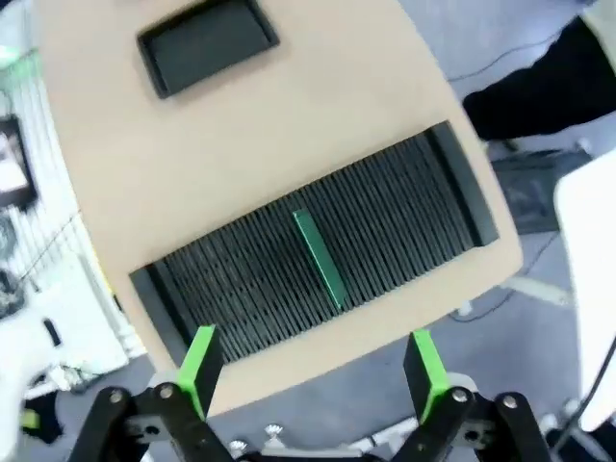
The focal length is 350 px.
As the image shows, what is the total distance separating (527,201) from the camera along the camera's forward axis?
1.179 meters

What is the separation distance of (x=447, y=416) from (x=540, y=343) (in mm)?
1881

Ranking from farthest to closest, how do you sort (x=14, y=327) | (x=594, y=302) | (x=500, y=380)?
(x=500, y=380), (x=594, y=302), (x=14, y=327)

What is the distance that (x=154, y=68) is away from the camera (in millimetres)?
424

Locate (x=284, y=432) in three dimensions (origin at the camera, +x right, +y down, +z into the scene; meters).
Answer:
(-0.106, 0.895, 1.423)

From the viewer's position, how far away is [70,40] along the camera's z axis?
0.440m

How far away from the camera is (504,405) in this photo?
0.268 feet

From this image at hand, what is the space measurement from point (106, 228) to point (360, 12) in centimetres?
51.8

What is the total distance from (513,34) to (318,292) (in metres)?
1.797

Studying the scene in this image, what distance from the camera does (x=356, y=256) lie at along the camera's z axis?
0.454 meters

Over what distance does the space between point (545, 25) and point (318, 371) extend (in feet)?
6.949

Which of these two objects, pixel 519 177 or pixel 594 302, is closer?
pixel 594 302

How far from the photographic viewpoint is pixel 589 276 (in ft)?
1.644

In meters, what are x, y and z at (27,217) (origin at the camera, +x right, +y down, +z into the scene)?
(-0.623, -0.050, 0.585)

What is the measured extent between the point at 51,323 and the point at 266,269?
399mm

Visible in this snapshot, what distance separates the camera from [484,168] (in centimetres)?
47.2

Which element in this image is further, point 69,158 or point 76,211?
point 76,211

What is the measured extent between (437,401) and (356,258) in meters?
0.361

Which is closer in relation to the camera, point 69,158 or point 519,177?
point 69,158

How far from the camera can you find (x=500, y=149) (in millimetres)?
1381

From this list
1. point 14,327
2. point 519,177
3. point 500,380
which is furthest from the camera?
point 500,380

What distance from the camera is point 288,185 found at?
46.8cm

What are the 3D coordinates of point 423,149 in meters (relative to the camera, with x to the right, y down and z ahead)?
(0.160, -0.124, 0.446)
